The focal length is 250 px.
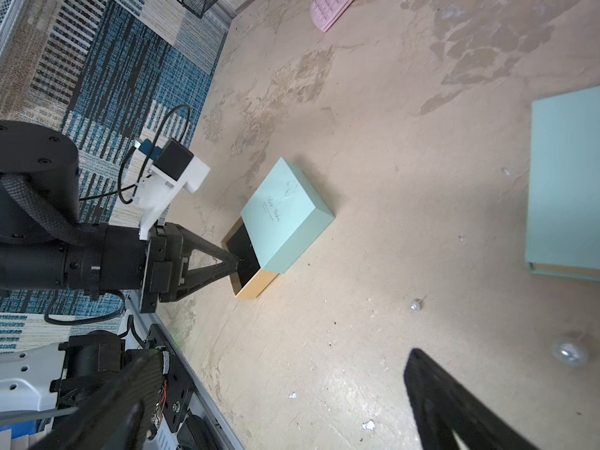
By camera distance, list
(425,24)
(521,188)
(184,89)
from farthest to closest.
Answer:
(184,89) > (425,24) > (521,188)

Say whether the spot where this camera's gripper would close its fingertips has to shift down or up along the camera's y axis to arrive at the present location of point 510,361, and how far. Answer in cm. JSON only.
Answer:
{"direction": "down", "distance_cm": 3.0}

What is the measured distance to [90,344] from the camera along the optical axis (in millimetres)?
342

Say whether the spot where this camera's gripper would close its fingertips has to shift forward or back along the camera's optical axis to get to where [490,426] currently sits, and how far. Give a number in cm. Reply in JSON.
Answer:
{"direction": "back", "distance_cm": 3.0}

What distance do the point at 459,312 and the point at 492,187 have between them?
0.089 metres

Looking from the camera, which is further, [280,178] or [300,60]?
[300,60]

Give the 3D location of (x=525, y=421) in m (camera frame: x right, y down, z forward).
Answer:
(0.131, 0.107, 0.159)

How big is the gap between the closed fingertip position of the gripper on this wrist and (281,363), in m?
0.207

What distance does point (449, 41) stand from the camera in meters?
0.250

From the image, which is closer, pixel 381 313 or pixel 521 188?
pixel 521 188

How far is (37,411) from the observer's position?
0.293m

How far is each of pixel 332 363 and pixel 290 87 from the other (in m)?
0.367

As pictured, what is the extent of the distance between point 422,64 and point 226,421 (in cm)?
43.7

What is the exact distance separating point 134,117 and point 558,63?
74.0cm

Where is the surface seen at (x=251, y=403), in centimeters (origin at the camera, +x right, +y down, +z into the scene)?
(-5.8, 19.5, 29.2)

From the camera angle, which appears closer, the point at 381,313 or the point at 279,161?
the point at 381,313

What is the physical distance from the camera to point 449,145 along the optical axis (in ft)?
0.740

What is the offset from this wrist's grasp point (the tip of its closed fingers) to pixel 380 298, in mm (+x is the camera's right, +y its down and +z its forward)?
(77, 10, 134)

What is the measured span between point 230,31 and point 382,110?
0.597m

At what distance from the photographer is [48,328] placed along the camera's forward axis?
1.796 ft

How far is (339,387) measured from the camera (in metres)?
0.232

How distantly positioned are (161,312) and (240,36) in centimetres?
62.5

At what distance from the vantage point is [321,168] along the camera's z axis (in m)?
0.315

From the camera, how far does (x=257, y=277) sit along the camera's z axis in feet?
1.001

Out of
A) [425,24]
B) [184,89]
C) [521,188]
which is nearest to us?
[521,188]

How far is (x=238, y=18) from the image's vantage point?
645mm

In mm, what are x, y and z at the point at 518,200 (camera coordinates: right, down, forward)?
(150, -16, 187)
